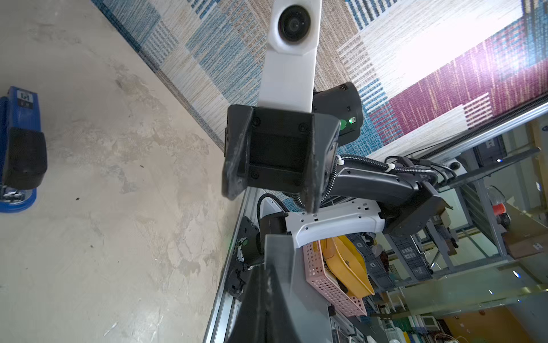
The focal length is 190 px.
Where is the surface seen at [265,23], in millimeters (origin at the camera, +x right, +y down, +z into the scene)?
(7, -359, 516)

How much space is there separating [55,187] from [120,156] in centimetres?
10.6

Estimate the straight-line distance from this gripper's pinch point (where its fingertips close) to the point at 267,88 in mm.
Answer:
134

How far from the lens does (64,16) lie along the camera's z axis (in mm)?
402

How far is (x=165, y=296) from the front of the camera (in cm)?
31.0

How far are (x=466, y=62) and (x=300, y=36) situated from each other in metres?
0.655

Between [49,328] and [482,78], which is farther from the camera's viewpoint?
[482,78]

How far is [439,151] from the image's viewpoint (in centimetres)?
61.7

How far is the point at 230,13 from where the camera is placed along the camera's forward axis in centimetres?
51.6

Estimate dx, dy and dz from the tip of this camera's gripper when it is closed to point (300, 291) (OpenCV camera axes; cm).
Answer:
(12.4, 33.1, 52.9)

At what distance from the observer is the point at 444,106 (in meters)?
0.564

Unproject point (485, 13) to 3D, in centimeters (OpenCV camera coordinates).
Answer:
(52.4, -33.2, 45.1)

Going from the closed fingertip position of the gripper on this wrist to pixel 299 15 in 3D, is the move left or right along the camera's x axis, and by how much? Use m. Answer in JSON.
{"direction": "right", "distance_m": 0.025}

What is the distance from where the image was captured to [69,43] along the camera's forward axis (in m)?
0.382

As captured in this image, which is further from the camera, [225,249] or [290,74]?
[225,249]

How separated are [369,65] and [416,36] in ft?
0.377

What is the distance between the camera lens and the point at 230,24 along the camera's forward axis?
0.527 meters

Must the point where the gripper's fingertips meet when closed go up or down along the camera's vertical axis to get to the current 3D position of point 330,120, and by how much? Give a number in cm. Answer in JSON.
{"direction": "up", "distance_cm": 8.4}

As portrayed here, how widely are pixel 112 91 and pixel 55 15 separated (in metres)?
0.171

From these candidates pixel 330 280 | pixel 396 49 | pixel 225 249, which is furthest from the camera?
pixel 330 280

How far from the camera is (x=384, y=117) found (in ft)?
1.965

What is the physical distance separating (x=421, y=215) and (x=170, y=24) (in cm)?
73.6

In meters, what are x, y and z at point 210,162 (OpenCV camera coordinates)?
(-0.155, -0.009, 0.571)

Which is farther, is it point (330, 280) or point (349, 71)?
point (330, 280)

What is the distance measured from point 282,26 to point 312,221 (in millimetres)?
351

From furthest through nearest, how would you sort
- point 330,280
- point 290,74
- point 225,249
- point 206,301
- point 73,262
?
point 330,280
point 225,249
point 206,301
point 73,262
point 290,74

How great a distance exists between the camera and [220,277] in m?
0.412
